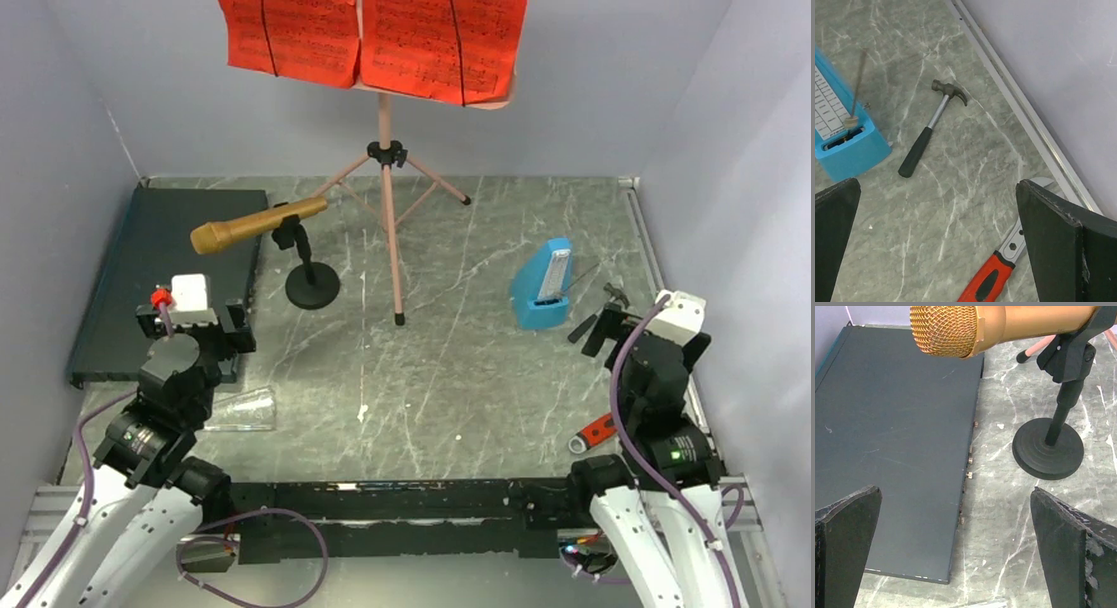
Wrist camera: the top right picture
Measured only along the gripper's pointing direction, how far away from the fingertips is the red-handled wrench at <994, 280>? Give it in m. About 0.006 m.
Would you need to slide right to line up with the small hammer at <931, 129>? No.
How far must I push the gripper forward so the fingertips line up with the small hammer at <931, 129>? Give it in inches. About 8.0 in.
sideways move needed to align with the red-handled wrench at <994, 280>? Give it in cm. Right 5.9 cm.
